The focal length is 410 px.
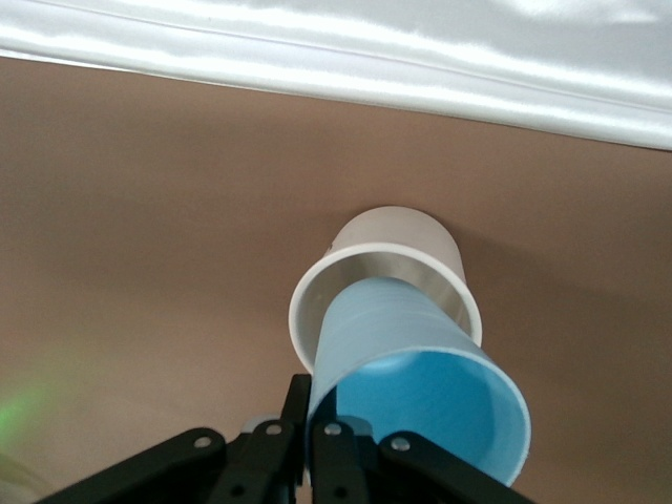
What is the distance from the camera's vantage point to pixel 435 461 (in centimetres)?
10.2

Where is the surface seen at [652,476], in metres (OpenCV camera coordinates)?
(0.226, 0.159, 0.293)

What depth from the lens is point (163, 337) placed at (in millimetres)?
341

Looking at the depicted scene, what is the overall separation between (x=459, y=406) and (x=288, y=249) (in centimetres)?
15.9

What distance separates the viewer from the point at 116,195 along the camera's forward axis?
0.298m

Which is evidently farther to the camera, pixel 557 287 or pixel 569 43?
pixel 557 287

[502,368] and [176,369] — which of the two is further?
[176,369]

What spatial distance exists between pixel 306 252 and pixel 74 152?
0.184 m

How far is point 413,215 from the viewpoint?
0.243 meters

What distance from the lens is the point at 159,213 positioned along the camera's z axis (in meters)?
0.296

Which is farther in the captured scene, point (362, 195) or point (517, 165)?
point (362, 195)

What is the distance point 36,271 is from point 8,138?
111mm

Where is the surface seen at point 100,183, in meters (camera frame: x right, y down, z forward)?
(-0.175, -0.054, 0.296)

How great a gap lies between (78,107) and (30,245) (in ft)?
0.436

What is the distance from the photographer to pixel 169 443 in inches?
4.27

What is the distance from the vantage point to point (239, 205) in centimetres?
28.0

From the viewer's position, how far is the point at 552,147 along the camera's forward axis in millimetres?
225
